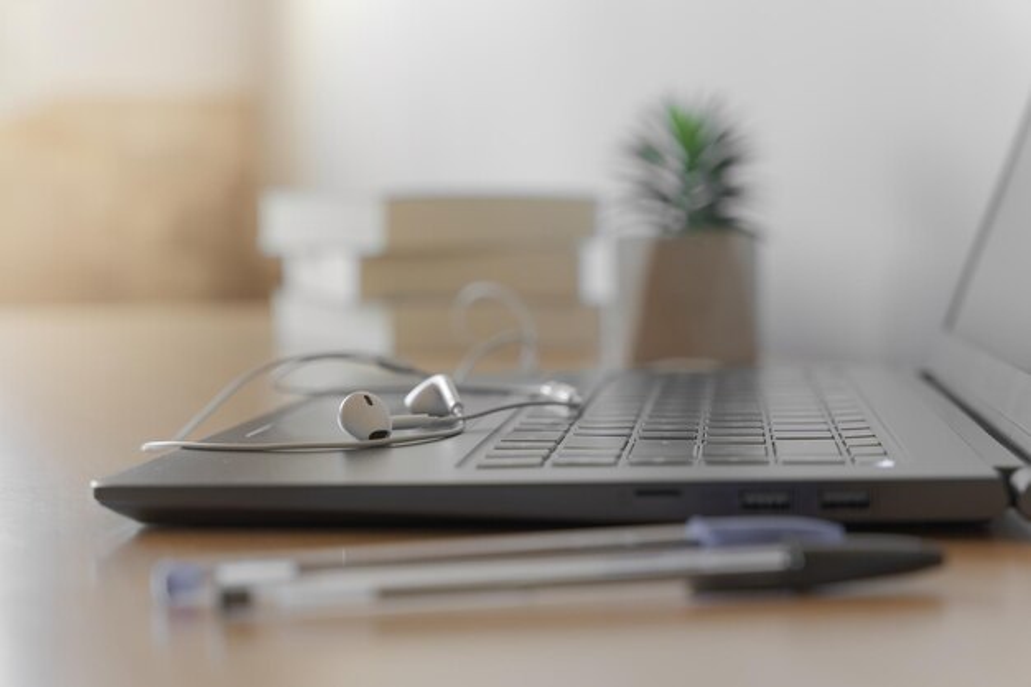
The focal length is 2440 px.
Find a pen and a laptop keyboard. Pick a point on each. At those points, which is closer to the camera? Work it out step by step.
Pen: pixel (588, 570), depth ≈ 49.7 cm
Laptop keyboard: pixel (699, 424), depth ≈ 65.7 cm
Compare the depths: 49.7 < 65.7
Closer to the camera: pen
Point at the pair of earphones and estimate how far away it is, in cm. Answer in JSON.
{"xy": [373, 412], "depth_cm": 63.0}
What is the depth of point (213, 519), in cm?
57.5
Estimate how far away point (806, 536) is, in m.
0.50
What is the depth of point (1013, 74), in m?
0.96
